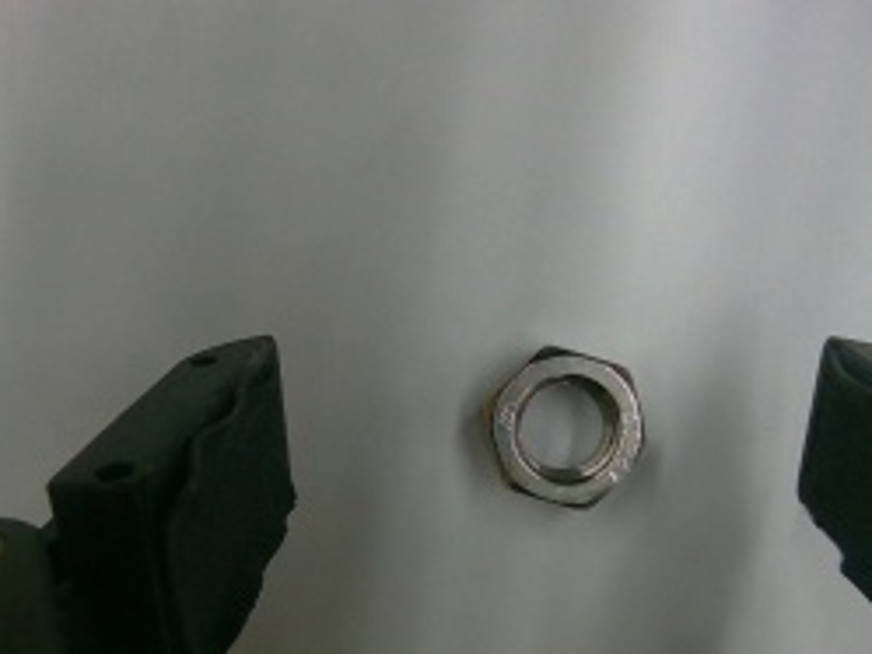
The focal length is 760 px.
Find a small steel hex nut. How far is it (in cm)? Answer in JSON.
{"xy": [576, 484], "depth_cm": 10.9}
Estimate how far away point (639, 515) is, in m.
0.120
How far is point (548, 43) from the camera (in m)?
0.118
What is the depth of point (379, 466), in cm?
12.0
